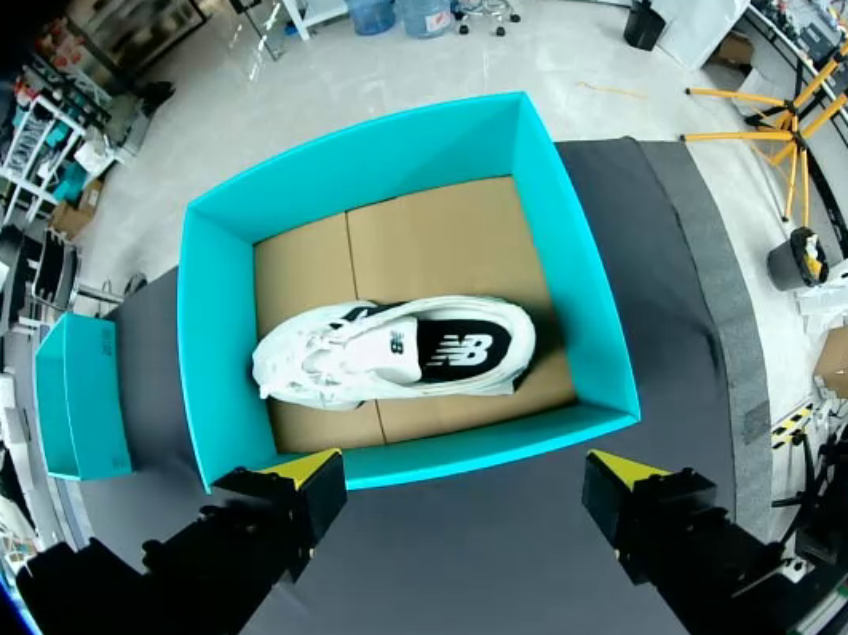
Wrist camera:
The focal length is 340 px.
Query: Does the width of the white shoe exceed 4 cm?
Result: yep
Query: what is distance between the tongue seen at x=385, y=351 and the white shoe seen at x=336, y=356
Give it in centimetres.
Result: 5 cm
Query: Which is farther from the spot the photo was taken from, the tongue or the white logo seen at x=467, y=351?
Result: Farther: the white logo
